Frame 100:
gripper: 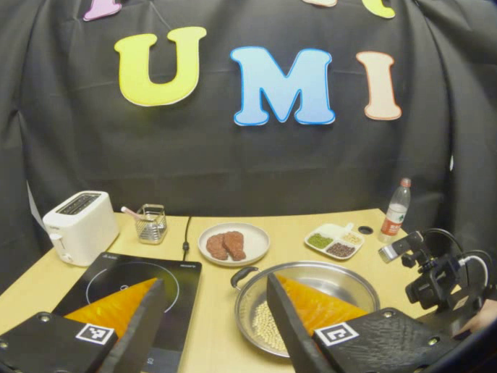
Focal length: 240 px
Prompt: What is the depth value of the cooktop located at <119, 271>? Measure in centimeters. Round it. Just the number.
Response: 49

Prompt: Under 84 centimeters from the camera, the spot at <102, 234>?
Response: yes

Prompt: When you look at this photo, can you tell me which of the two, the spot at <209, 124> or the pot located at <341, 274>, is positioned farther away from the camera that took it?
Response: spot at <209, 124>

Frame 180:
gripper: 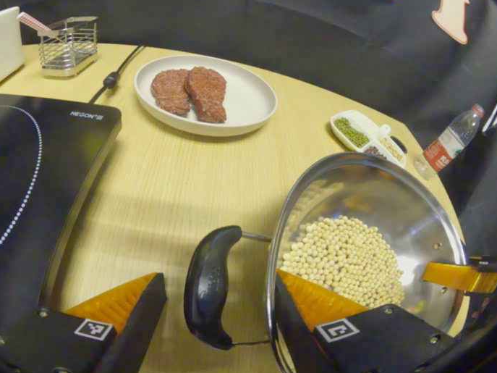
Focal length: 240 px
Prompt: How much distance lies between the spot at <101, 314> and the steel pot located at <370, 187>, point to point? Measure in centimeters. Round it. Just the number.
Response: 27

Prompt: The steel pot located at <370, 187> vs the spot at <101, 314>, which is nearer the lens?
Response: spot at <101, 314>

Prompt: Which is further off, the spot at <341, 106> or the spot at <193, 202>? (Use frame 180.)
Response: spot at <341, 106>

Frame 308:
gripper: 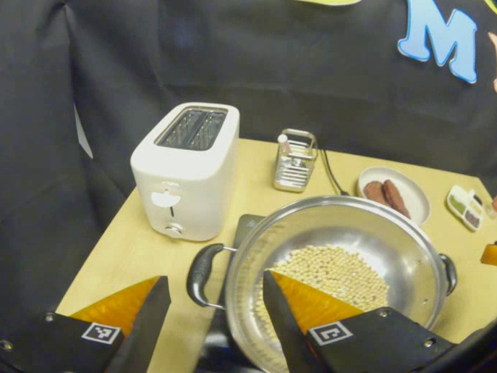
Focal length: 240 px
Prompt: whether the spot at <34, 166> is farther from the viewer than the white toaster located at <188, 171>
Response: yes

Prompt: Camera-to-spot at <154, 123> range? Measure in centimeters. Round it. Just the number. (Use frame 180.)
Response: 27

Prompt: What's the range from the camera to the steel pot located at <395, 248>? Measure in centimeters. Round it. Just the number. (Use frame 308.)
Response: 28

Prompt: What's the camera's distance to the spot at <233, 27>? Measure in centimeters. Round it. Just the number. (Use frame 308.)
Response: 43

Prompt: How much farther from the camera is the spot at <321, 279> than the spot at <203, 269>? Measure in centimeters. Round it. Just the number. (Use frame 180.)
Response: 9

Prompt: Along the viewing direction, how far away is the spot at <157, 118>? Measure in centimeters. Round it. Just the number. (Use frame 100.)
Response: 77

